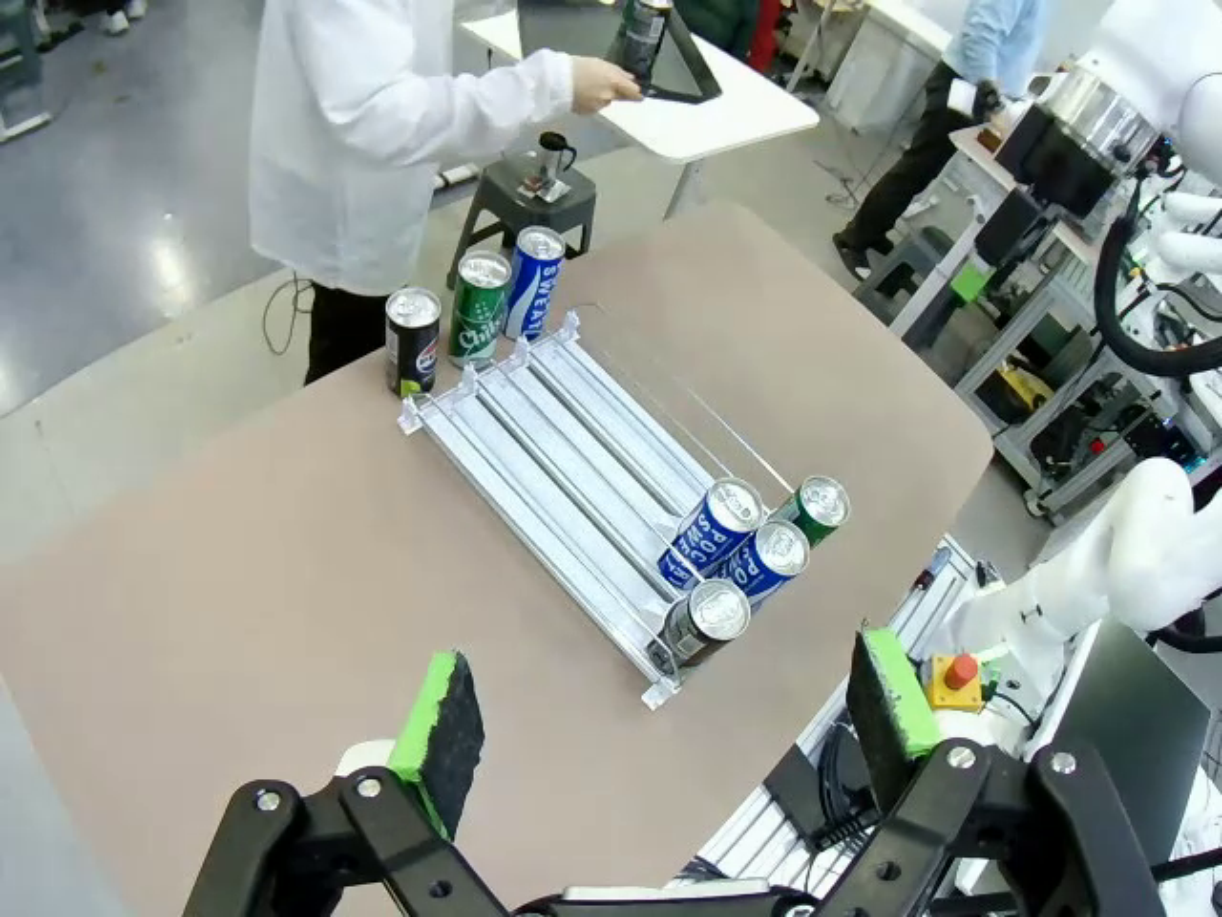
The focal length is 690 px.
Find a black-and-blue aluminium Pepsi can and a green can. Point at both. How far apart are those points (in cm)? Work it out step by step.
Black-and-blue aluminium Pepsi can: at (728, 514), depth ≈ 56.7 cm
Green can: at (816, 507), depth ≈ 59.6 cm
Gap across the image ≈ 8.5 cm
Depth gap = 59.6 - 56.7 = 2.9 cm
Distance = sqrt(gap across the image^2 + depth gap^2) = sqrt(8.5^2 + 2.9^2) = 9.0 cm
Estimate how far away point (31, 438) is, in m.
1.34
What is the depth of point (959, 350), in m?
2.57
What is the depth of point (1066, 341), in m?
2.37
